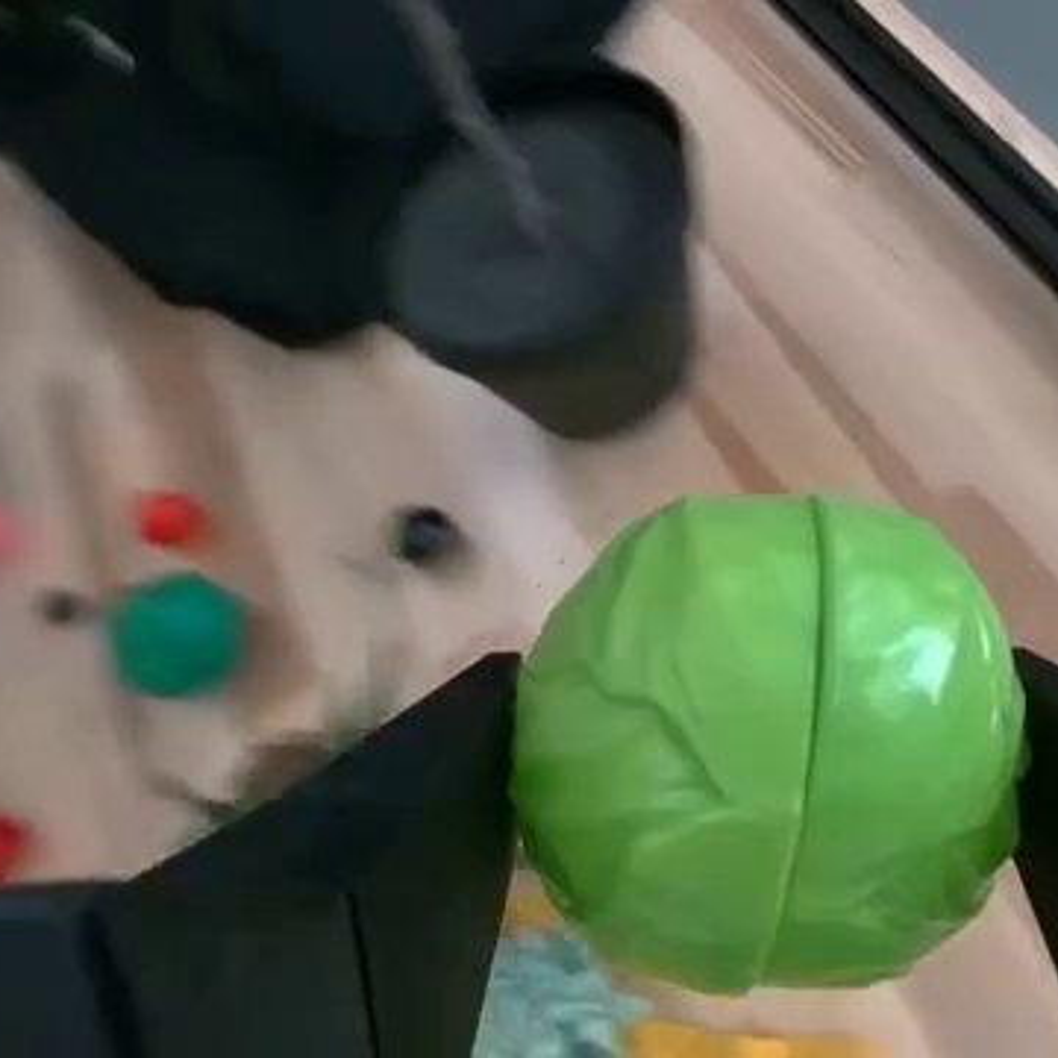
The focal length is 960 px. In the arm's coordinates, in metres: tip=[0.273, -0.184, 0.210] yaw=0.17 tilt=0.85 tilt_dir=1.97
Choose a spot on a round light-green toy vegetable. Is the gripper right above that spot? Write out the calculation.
Round light-green toy vegetable: pixel (768, 733)
Going straight down, the gripper lands at: (766, 692)
Offset right in the picture ≈ 0.004 m
Offset up in the picture ≈ -0.011 m
Picture right, in the arm's axes = (cos(yaw), sin(yaw)) = (cos(0.17), sin(0.17)) = (0.986, 0.169)
Picture up, in the arm's axes = (-sin(yaw), cos(yaw)) = (-0.169, 0.986)
Move = offset right × picture right + offset up × picture up = 0.004 × (0.986, 0.169) + (-0.011) × (-0.169, 0.986) = (0.006, -0.010) m
New position = tip + move = (0.273, -0.184) + (0.006, -0.010) = (0.279, -0.194) m
Distance to move = √(0.006² + (-0.010)²) = 0.012 m
Lined up (within 0.02 m)? 0.012 < 0.02, so yes
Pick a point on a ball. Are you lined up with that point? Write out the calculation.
Ball: pixel (571, 794)
Going straight down, the gripper lands at: (766, 692)
Offset right in the picture ≈ -0.016 m
Offset up in the picture ≈ -0.015 m
Picture right, in the arm's axes = (cos(yaw), sin(yaw)) = (cos(0.17), sin(0.17)) = (0.986, 0.169)
Picture up, in the arm's axes = (-sin(yaw), cos(yaw)) = (-0.169, 0.986)
Move = offset right × picture right + offset up × picture up = -0.016 × (0.986, 0.169) + (-0.015) × (-0.169, 0.986) = (-0.013, -0.017) m
New position = tip + move = (0.273, -0.184) + (-0.013, -0.017) = (0.260, -0.201) m
Distance to move = √((-0.013)² + (-0.017)²) = 0.021 m
Lined up (within 0.02 m)? 0.021 ≥ 0.02, so no
